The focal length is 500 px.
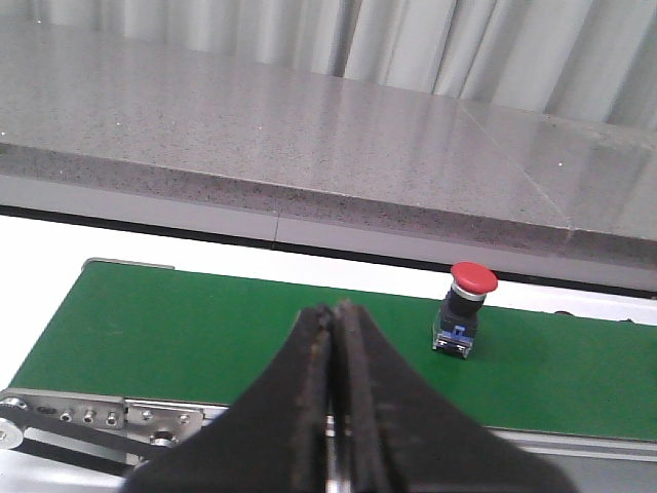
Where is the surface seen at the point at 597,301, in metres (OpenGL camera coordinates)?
(0.363, -0.105, -0.686)

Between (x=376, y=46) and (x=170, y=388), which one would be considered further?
(x=376, y=46)

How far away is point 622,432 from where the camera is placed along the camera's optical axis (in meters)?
0.388

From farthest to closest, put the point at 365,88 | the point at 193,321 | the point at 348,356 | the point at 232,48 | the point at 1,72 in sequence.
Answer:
the point at 232,48 → the point at 365,88 → the point at 1,72 → the point at 193,321 → the point at 348,356

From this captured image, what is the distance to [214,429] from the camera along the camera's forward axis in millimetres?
67

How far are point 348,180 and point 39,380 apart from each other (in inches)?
16.57

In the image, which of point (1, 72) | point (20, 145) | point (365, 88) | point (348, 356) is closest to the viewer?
point (348, 356)

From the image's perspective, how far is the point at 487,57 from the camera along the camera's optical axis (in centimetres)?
118.5

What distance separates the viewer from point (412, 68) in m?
1.189

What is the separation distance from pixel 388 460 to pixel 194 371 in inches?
13.13

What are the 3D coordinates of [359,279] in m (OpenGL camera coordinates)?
(0.038, -0.070, -0.632)

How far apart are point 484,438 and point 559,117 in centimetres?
132.9

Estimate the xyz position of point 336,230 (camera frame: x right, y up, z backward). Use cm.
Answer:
(0.9, -0.9, -65.3)

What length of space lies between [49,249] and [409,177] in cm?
45.9

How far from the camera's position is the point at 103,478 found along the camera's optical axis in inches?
14.15

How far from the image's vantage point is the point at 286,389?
79mm

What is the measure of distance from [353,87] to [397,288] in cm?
62.4

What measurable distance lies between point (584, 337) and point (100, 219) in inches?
22.26

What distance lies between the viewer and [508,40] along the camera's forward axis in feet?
3.961

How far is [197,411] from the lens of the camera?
1.125 feet

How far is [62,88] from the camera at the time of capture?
0.758 m

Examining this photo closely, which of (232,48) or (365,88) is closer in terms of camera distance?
(365,88)
